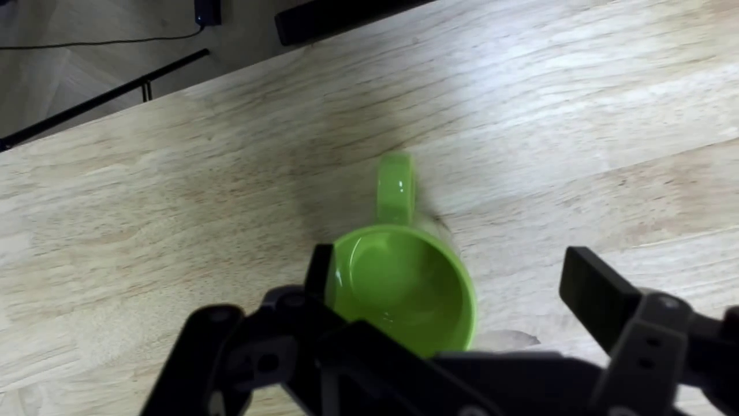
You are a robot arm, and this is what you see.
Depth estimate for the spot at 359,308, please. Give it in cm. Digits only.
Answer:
29.1
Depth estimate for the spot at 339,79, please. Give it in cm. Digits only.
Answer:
29.3
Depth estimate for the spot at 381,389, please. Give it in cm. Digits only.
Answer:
7.9
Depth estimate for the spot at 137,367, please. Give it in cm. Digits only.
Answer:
33.8
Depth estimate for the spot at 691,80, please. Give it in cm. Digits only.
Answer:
26.1
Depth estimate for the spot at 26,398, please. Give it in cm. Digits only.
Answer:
35.6
